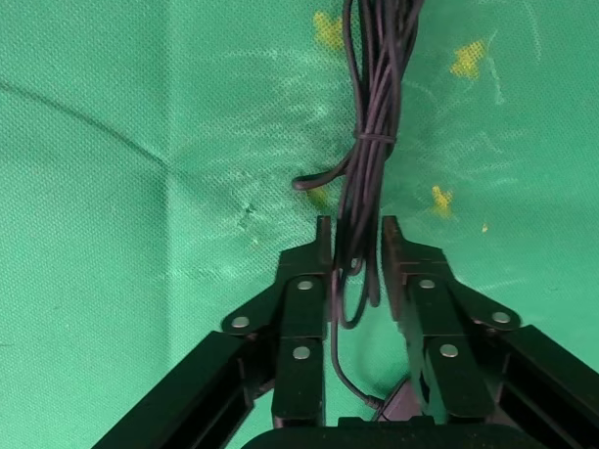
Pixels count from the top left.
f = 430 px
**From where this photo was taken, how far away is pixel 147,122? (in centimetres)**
15.9

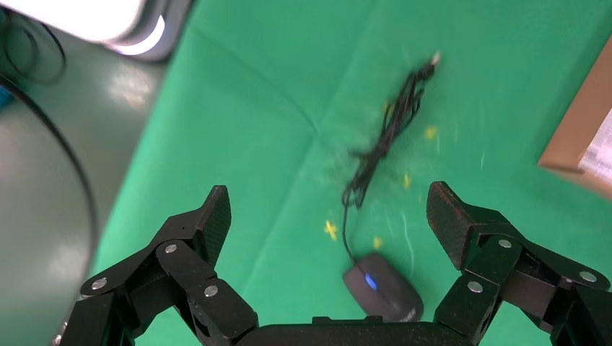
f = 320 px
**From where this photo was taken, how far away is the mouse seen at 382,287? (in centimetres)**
34.7

